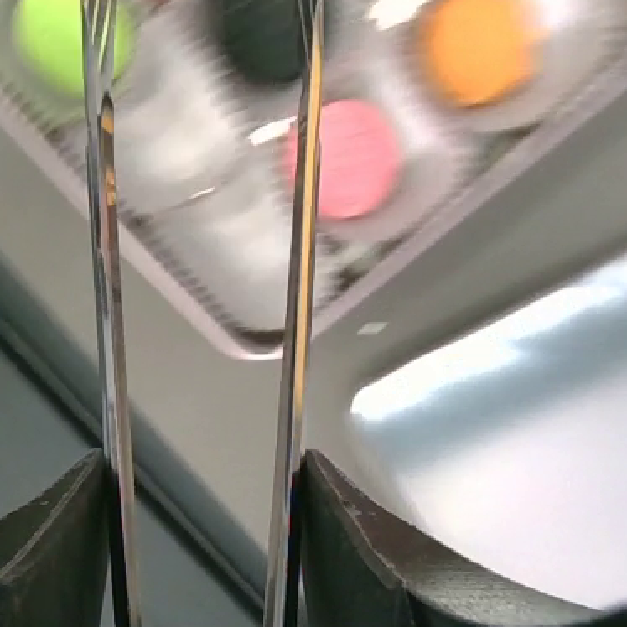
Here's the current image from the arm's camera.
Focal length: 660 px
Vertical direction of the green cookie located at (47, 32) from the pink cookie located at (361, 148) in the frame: up
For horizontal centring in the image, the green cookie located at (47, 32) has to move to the right.
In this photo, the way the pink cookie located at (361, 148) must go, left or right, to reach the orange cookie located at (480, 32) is right.
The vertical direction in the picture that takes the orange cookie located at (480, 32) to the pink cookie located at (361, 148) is down.
